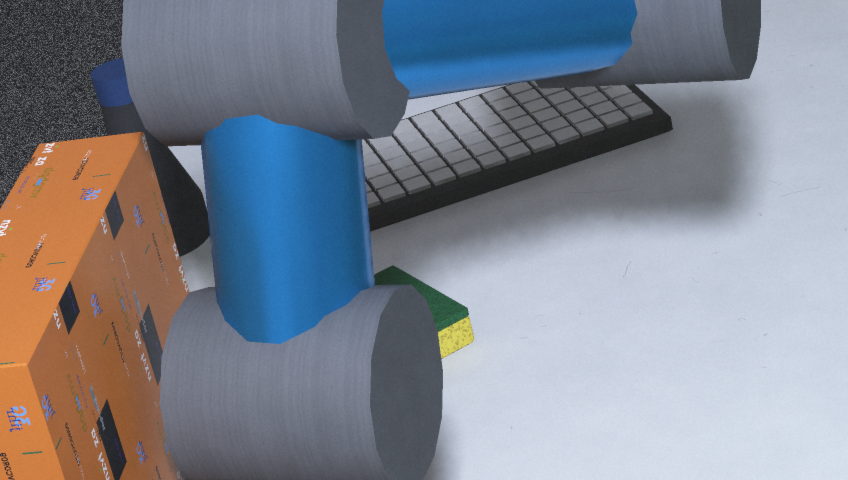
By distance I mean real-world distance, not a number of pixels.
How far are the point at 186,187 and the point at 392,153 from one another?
315 mm

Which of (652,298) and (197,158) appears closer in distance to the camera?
(652,298)

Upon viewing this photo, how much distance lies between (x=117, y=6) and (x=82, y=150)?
2701mm

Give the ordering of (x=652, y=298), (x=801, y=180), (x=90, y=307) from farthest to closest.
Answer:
(x=801, y=180)
(x=652, y=298)
(x=90, y=307)

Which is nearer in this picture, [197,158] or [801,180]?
[801,180]

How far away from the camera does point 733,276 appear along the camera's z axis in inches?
58.17

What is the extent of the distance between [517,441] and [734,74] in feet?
1.045

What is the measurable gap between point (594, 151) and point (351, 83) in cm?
66.5

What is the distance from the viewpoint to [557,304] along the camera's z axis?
58.66 inches

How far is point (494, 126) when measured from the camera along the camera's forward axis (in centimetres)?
169.2

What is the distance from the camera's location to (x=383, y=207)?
1623 millimetres

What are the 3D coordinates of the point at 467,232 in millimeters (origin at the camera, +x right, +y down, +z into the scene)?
(30, -5, 1597)

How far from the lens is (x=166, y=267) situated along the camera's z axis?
1125 mm

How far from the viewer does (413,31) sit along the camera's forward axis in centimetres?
105.2

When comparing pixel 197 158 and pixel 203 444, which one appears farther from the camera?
pixel 197 158

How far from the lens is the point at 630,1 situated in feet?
3.663

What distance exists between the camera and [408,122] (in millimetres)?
1726

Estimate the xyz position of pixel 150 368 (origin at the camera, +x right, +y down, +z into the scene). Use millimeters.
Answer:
(-128, 60, 1086)

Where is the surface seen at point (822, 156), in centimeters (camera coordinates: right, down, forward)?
(27.3, -5.7, 159.2)

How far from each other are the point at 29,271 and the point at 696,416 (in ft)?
1.583

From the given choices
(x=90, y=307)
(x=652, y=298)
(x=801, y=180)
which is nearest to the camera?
(x=90, y=307)

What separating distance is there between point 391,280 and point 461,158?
0.180 metres

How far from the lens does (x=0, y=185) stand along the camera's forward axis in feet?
10.695
